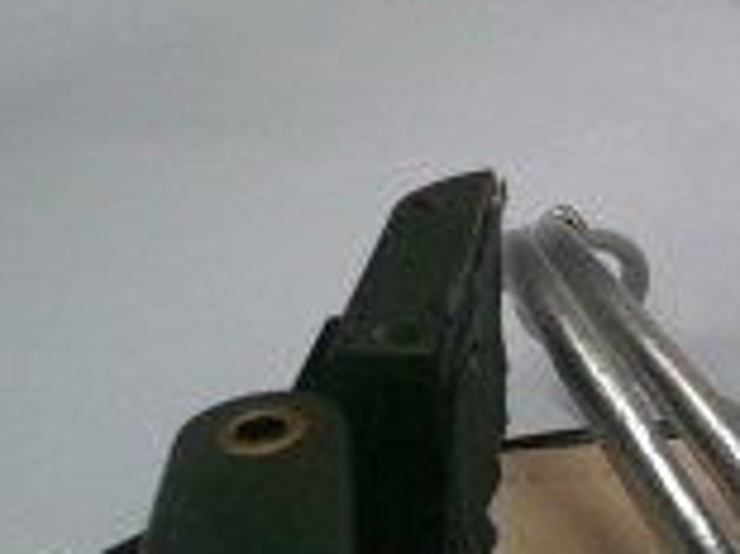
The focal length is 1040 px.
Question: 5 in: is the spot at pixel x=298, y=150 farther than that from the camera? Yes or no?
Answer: Yes.

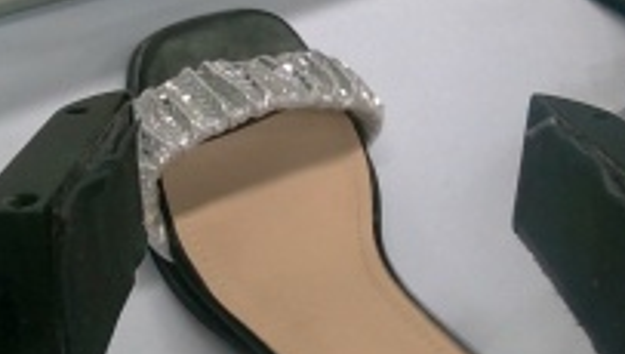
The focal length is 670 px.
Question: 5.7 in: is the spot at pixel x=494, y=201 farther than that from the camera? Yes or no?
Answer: Yes.

